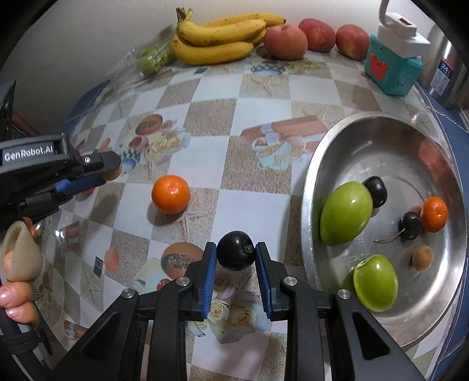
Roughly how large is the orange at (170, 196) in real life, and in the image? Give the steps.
True size ~ 3.6 cm
Opposite edges: (170, 174), (170, 214)
Size in pixels = 214 - 174 = 40 px
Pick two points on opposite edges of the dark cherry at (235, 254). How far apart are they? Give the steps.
True size ~ 2.7 cm
Opposite edges: (235, 230), (235, 270)
Size in pixels = 270 - 230 = 40 px
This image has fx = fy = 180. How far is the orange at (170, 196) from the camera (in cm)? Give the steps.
Depth = focal length * true size / size in pixels = 180 * 3.6 / 40 = 16.2 cm
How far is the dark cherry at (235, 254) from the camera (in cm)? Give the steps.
Depth = focal length * true size / size in pixels = 180 * 2.7 / 40 = 12.2 cm
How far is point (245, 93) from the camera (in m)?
0.20
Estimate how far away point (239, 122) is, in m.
0.19
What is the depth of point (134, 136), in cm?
22.7
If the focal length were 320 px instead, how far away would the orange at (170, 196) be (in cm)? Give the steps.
Depth = focal length * true size / size in pixels = 320 * 3.6 / 40 = 28.8 cm
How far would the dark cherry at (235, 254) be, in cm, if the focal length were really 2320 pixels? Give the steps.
Depth = focal length * true size / size in pixels = 2320 * 2.7 / 40 = 156.6 cm
